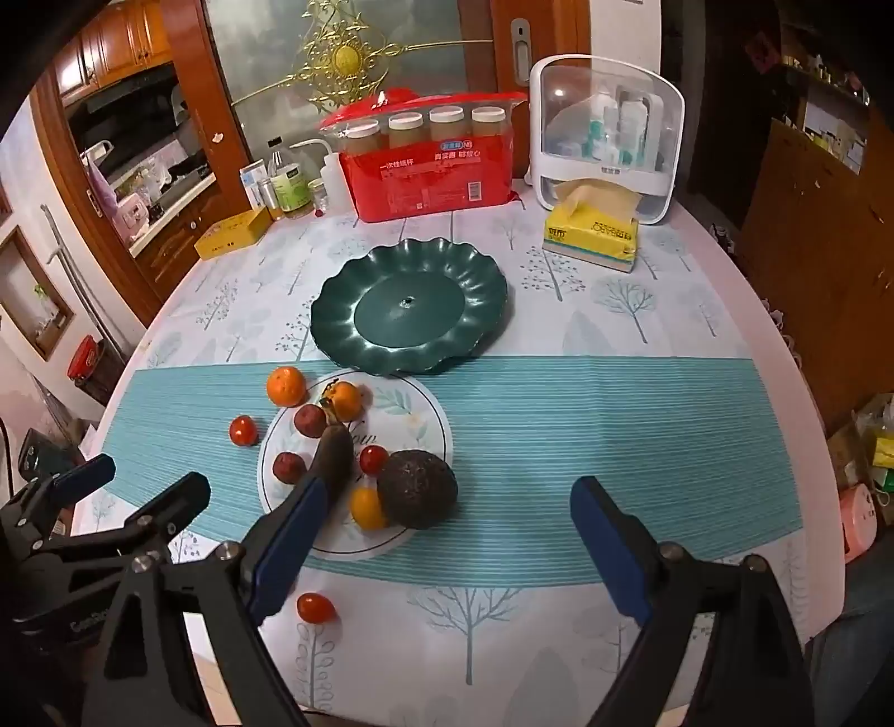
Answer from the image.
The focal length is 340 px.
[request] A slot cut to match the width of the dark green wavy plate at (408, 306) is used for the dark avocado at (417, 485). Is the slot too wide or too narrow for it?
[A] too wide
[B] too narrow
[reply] A
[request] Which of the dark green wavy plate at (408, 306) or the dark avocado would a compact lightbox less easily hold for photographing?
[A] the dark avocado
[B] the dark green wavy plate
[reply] B
